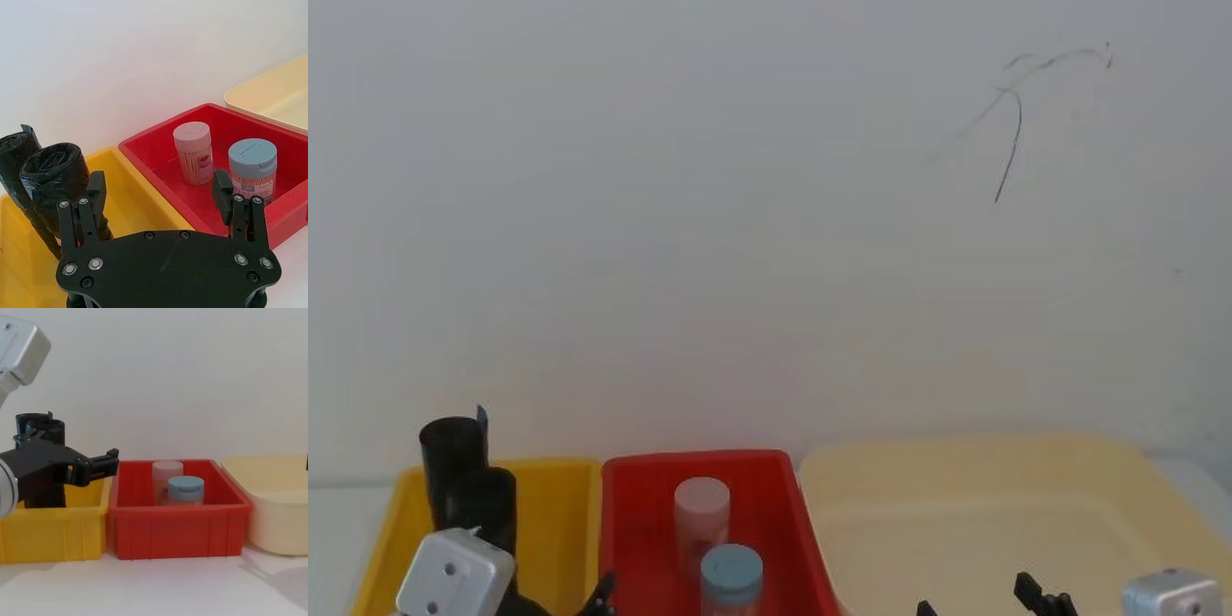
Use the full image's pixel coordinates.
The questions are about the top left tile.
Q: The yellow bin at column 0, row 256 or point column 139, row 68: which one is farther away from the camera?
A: Point column 139, row 68, by depth.
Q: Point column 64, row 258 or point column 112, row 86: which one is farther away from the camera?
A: Point column 112, row 86, by depth.
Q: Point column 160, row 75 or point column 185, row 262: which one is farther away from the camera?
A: Point column 160, row 75, by depth.
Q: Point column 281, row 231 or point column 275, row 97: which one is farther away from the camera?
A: Point column 275, row 97, by depth.
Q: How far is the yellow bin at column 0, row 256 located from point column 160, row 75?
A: ~35.5 cm
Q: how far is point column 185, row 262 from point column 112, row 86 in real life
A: They're about 36.7 cm apart.
